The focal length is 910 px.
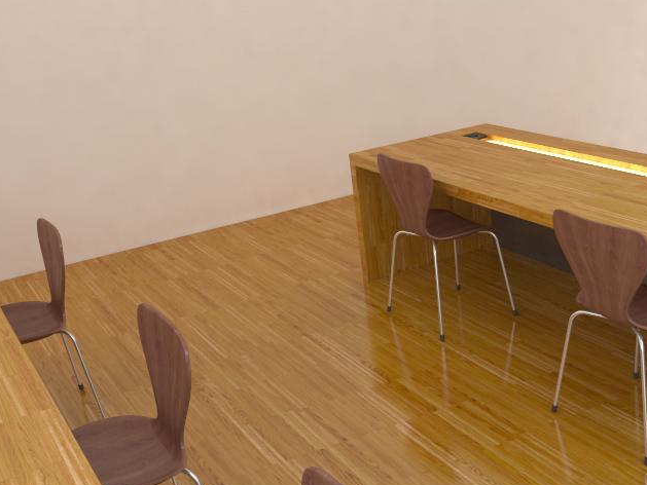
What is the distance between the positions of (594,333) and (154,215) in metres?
2.75

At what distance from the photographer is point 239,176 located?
17.8 feet

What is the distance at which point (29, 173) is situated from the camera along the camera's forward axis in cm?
490

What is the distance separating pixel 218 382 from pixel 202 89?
7.47 feet

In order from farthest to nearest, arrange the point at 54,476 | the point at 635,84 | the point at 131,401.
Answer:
the point at 635,84 → the point at 131,401 → the point at 54,476

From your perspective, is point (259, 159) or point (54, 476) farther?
point (259, 159)

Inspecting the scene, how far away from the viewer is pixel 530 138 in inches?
157

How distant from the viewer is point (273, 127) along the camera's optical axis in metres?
5.46

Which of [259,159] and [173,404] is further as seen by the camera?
[259,159]

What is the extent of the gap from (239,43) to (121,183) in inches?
40.4

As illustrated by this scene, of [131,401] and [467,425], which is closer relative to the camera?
[467,425]

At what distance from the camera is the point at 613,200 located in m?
2.96

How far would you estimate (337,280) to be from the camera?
4.33 metres

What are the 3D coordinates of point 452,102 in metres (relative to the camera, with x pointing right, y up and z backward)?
(0.84, 0.92, -5.98)

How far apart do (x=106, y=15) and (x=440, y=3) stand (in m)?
2.09

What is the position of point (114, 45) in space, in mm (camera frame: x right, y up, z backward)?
(-1095, 1035, -4956)

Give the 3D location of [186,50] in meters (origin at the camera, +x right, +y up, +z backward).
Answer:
(-0.75, 1.05, -5.13)

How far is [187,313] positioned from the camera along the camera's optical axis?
4.15 meters

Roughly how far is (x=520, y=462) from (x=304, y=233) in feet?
8.70

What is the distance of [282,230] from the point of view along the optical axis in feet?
17.1

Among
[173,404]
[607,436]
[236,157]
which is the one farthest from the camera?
[236,157]

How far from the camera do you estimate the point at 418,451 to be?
2774 millimetres

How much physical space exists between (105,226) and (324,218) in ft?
4.02
